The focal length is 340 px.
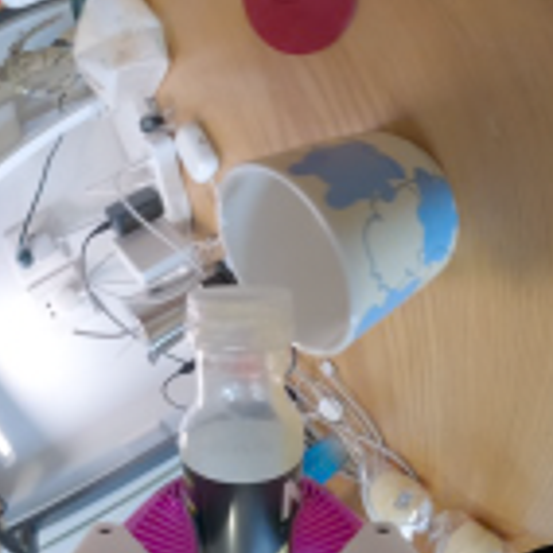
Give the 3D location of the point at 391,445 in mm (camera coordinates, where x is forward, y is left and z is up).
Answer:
(273, -110, -150)

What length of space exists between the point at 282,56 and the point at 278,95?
30 millimetres

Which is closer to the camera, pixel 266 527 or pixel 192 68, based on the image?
pixel 266 527

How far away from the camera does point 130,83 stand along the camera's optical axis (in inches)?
10.89

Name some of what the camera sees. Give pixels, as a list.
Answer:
- clear plastic bottle (235, 403)
- wooden counter (465, 60)
- cable (165, 231)

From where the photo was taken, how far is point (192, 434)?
0.096 meters

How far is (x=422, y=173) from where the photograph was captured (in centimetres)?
12.7

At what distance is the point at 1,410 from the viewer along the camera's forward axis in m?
0.364

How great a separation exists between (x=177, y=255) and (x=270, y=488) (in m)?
0.315

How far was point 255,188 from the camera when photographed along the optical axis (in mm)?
144

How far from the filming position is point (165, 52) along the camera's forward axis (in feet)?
0.854

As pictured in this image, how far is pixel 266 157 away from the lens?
0.117m

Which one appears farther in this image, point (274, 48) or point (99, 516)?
point (99, 516)

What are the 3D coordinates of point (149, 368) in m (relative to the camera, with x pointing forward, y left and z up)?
(0.499, 0.200, -0.141)

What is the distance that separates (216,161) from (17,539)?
59.4cm

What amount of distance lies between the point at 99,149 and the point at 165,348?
315 mm

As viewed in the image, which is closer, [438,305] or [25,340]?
[438,305]

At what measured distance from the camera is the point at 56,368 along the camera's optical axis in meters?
0.417
